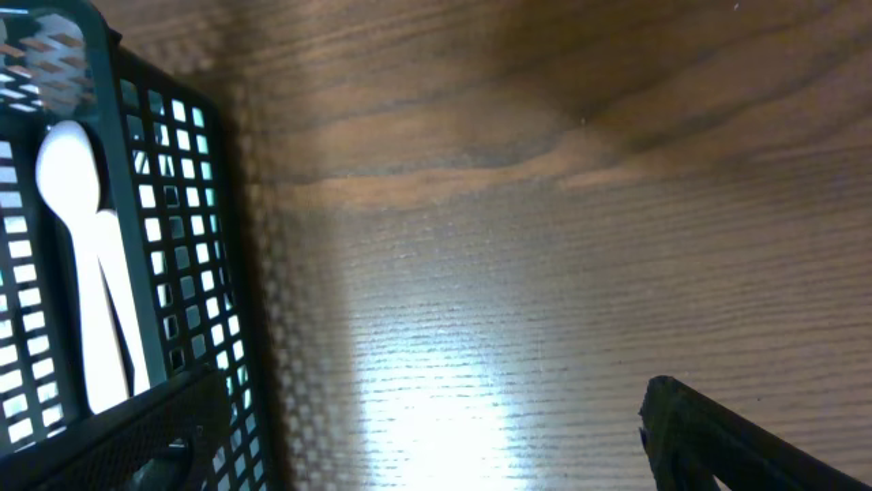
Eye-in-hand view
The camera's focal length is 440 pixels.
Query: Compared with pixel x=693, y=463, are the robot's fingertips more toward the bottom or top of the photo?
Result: top
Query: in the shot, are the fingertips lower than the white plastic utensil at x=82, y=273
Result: yes
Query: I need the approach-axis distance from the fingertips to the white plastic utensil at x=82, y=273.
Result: 5.2 inches
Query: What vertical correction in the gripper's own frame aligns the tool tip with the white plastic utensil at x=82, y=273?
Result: 1.6 inches down
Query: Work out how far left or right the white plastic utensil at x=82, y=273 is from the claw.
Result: 7.4 inches to the left
